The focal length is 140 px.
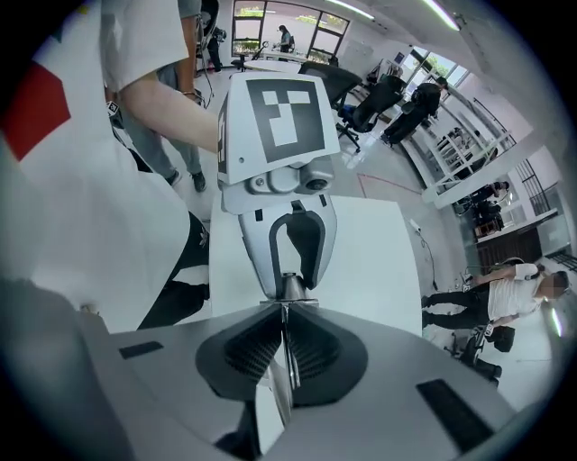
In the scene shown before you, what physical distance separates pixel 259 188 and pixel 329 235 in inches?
3.25

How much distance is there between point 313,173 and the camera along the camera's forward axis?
98 millimetres

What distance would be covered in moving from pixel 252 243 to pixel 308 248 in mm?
65

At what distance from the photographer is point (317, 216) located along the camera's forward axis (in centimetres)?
13.3

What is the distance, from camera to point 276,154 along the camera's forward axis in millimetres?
87

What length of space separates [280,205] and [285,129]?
0.201 ft

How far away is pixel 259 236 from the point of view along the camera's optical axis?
0.381ft

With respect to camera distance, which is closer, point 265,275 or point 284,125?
point 284,125

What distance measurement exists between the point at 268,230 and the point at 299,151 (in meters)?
0.068

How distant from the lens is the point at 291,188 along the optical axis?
107mm

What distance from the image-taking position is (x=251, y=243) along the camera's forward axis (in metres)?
0.115

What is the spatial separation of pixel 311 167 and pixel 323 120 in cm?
3.9

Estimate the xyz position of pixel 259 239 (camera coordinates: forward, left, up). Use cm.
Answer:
(11.6, 2.3, -0.5)

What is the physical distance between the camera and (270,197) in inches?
4.41

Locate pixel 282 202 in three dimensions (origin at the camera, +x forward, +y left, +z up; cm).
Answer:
(11.6, 0.3, 2.7)

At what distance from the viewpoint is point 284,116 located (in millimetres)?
78

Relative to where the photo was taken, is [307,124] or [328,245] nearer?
[307,124]

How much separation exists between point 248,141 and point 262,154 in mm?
13

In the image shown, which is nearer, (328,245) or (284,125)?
(284,125)

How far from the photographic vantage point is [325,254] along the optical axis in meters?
0.137

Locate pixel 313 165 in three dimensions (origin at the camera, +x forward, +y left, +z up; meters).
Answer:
(0.097, -0.021, 0.053)
